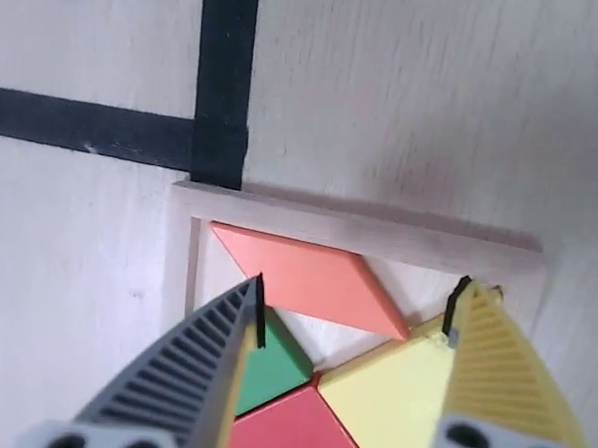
the spot at pixel column 476, row 117 depth from viewpoint = 0.134 m.
estimated depth of the wooden tray located at column 357, row 238 = 0.149 m.
camera-nearest of the spot at pixel column 171, row 58 and the spot at pixel column 575, row 135 = The spot at pixel column 575, row 135.
measured depth of the spot at pixel column 547, row 208 = 0.135 m.
the spot at pixel column 410, row 9 depth (from camera) = 0.131 m.
